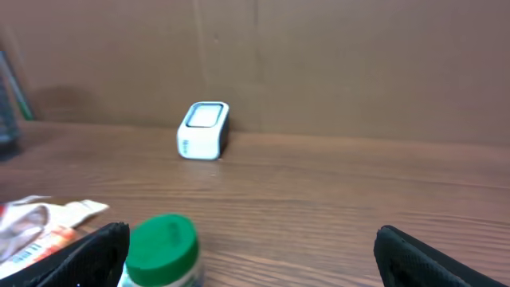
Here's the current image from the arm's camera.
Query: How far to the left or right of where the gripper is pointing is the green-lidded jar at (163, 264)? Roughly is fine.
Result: 0.07 metres left.
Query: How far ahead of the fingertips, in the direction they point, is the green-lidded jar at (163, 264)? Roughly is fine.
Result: 0.08 metres.
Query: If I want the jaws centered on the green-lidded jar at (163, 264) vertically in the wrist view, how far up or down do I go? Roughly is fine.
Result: 0.11 metres down.
